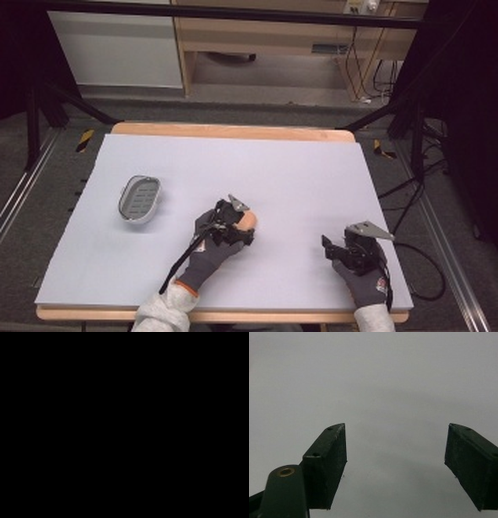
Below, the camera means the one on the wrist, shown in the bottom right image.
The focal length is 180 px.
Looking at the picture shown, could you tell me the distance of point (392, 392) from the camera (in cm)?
16.7

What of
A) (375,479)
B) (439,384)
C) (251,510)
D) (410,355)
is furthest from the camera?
(410,355)

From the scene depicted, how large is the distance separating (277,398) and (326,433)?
0.112 meters

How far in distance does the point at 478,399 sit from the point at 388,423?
0.082 metres

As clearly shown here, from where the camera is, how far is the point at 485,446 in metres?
0.073

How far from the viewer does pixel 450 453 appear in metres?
0.095

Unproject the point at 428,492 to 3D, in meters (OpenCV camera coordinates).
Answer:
(0.035, 0.043, 0.115)

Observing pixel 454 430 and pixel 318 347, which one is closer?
pixel 454 430

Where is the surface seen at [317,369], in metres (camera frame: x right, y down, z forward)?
(-0.057, -0.058, 0.191)

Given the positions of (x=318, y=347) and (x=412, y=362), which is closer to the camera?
(x=412, y=362)

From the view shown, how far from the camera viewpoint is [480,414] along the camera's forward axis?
0.146m

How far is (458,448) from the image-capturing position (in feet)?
0.284

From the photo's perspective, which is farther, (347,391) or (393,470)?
(347,391)

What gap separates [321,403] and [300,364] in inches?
2.61

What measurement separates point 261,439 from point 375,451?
9.1 cm

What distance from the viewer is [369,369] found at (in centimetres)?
18.6

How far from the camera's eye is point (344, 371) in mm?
186

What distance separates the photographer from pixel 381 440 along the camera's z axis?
13.9 cm

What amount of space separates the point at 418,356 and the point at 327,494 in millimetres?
172

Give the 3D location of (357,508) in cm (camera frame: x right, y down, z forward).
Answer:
(-1.0, 5.1, 11.3)

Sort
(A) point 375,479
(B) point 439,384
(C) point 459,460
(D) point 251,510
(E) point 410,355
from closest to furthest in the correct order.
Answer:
1. (D) point 251,510
2. (C) point 459,460
3. (A) point 375,479
4. (B) point 439,384
5. (E) point 410,355

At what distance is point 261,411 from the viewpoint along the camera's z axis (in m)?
0.163

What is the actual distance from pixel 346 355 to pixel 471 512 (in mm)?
184
